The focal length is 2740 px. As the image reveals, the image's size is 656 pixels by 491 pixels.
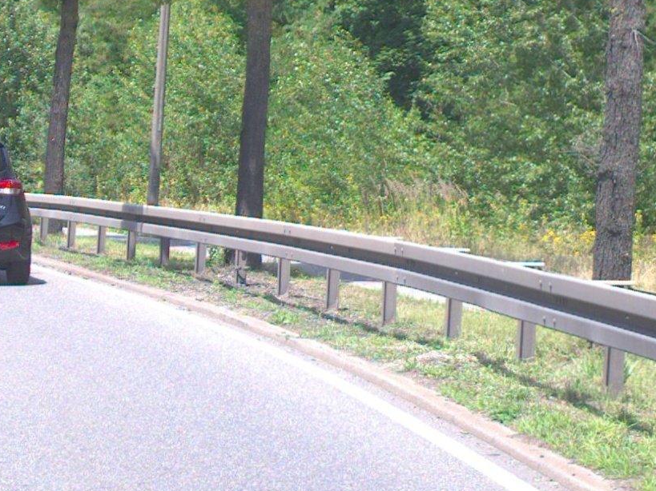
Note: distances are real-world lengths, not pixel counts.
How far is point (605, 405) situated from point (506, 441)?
4.26ft

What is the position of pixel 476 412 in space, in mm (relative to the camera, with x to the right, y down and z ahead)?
(789, 886, 14720)

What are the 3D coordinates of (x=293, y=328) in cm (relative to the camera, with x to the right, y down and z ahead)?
(-26, 62, 2075)

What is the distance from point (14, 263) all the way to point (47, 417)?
1250cm

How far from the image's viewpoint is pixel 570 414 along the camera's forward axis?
46.4 ft

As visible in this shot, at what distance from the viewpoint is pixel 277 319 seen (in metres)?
21.8

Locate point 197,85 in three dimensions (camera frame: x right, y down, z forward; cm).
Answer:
(-279, -340, 5855)

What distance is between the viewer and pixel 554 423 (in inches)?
542

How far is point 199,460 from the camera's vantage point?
42.6 feet

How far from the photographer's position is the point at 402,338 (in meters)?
18.9

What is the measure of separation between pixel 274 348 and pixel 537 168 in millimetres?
23147

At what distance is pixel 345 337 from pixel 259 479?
729 centimetres

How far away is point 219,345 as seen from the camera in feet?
65.1

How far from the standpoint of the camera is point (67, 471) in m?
12.6

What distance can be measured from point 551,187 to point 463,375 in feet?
89.9

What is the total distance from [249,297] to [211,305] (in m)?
0.43

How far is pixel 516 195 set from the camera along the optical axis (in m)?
43.7

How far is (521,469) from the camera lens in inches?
504
